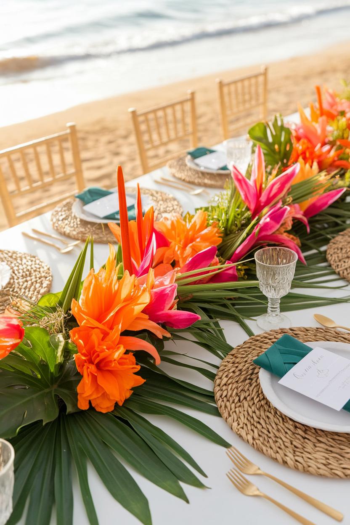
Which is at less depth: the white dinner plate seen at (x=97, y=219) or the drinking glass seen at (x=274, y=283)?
drinking glass
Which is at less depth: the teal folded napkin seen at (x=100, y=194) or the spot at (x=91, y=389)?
spot at (x=91, y=389)
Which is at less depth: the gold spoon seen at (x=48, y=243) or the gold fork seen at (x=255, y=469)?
gold fork
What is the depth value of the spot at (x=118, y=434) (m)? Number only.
1.32
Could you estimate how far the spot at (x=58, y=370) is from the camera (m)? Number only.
1.36
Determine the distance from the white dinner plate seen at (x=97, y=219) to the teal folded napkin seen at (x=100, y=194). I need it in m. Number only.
0.15
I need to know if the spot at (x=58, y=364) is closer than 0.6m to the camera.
no
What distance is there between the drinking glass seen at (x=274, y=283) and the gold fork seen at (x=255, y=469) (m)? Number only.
0.38
